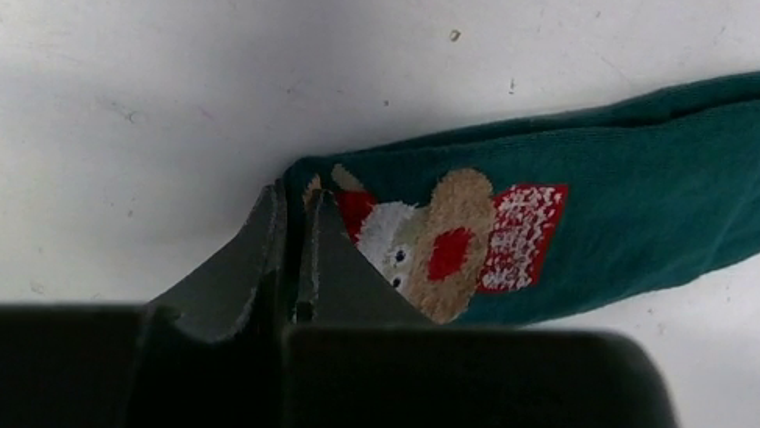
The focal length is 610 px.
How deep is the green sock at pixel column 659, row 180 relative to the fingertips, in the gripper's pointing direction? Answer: 2.6cm
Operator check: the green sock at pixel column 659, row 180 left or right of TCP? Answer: right
